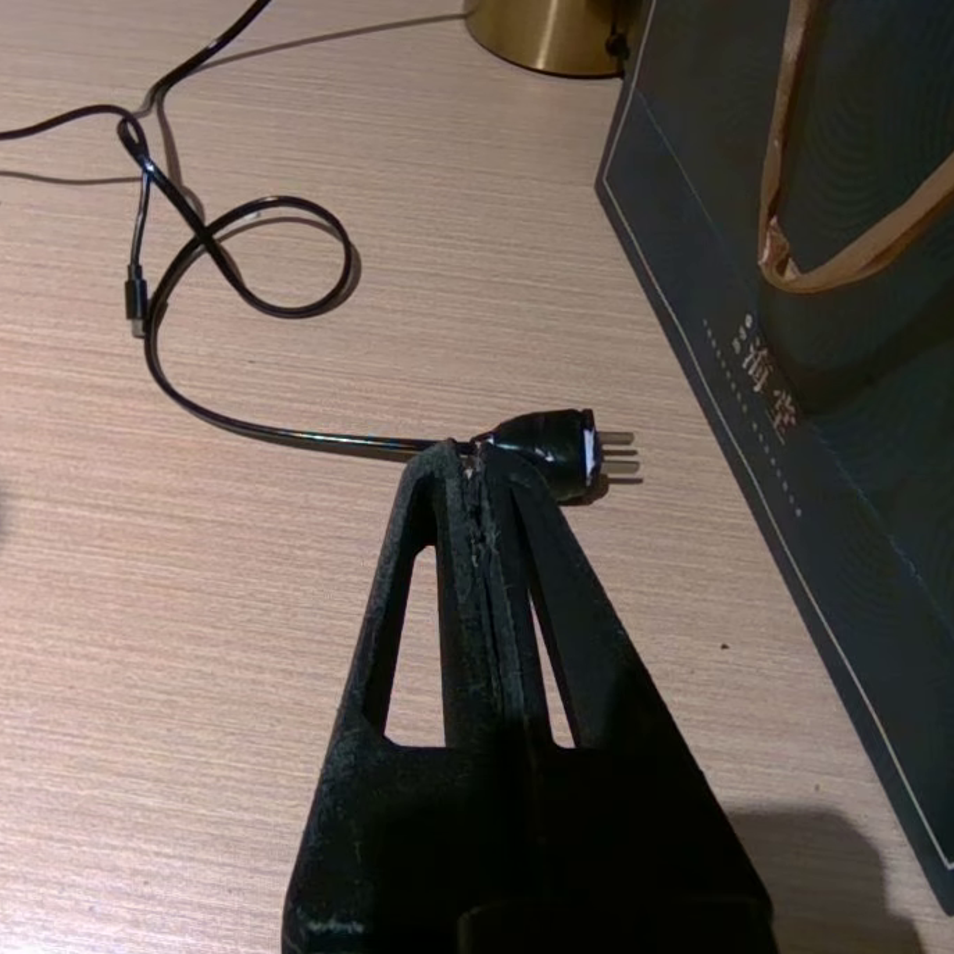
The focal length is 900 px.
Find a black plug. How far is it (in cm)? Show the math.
Position in the image: (553, 439)
Edges: (548, 411), (564, 501)
Span in the image = √((564 - 548)² + (501 - 411)²) = 91 px
Real span ≈ 3.4 cm
Depth = focal length · real span / span in the image = 900 · 3.4 / 91 = 33.6 cm
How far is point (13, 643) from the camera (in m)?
0.298
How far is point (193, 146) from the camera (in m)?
0.443
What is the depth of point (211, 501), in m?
0.331
